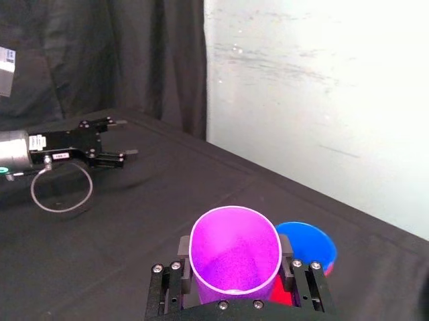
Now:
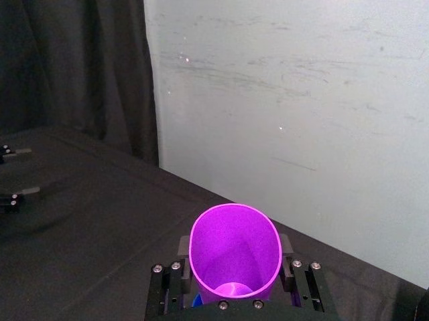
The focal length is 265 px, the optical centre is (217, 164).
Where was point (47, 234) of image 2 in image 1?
[133, 191]
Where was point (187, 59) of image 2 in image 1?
[240, 51]
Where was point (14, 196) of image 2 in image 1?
[120, 154]
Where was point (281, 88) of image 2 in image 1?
[331, 79]
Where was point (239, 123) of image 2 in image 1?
[287, 111]
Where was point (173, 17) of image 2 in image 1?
[230, 12]
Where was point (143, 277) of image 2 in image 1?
hidden
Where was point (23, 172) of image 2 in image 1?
[105, 144]
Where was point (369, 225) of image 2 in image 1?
[410, 212]
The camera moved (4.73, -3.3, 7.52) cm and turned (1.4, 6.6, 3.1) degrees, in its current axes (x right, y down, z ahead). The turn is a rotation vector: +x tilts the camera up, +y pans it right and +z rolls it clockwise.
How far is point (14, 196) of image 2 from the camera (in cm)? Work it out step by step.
In image 1: (120, 154)
Lens distortion: small
Without the rotation = (120, 154) rotated by (-1.4, -6.6, -3.1) degrees = (84, 167)
Parallax in x = 84 − 14 = 70 px
Pixels from centre = 84 − 217 = -133 px
Depth = (focal length × move right − pixels from centre × move ahead) ÷ parallax = (265 × 4.73 − (-133) × 7.52) ÷ 70 = (1253.45 − (-1000.16)) ÷ 70 = 2253.61 ÷ 70 = 32.2 cm
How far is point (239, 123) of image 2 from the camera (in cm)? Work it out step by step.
In image 1: (287, 111)
Lens distortion: small
Without the rotation = (287, 111) rotated by (-1.4, -6.6, -3.1) degrees = (252, 116)
Parallax in x = 252 − 239 = 13 px
Pixels from centre = 252 − 217 = 35 px
Depth = (focal length × move right − pixels from centre × move ahead) ÷ parallax = (265 × 4.73 − 35 × 7.52) ÷ 13 = (1253.45 − 263.2) ÷ 13 = 990.25 ÷ 13 = 76.2 cm
